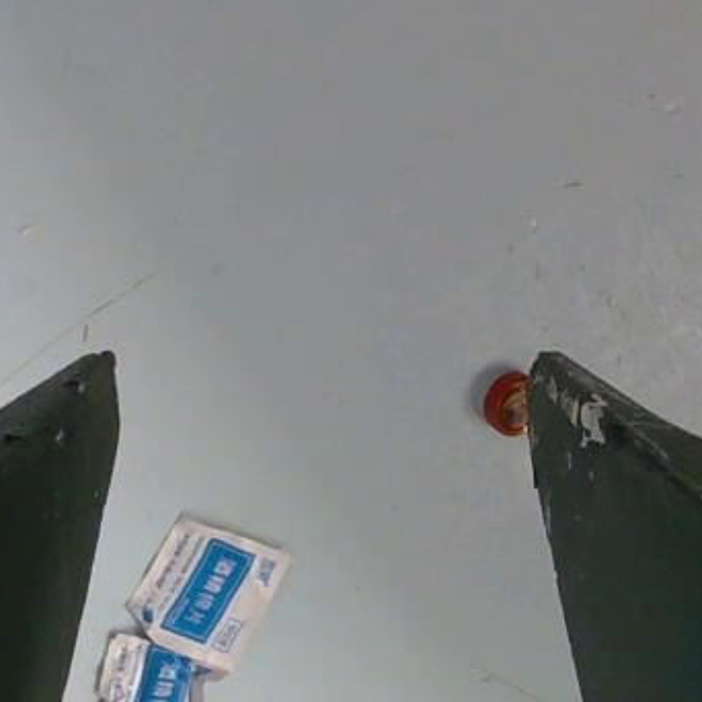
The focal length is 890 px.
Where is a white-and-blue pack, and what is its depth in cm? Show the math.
Location: (198, 606)
Edge pixels: (175, 651), (233, 533)
Span in pixels = √((233 − 175)² + (651 − 533)²) = 131 px
True span ≈ 5.0 cm
Distance from the camera = focal length × true span ÷ span in pixels = 890 × 5.0 ÷ 131 = 34.0 cm
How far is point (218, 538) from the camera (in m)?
0.327
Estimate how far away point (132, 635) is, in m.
0.325
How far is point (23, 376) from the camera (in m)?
0.287
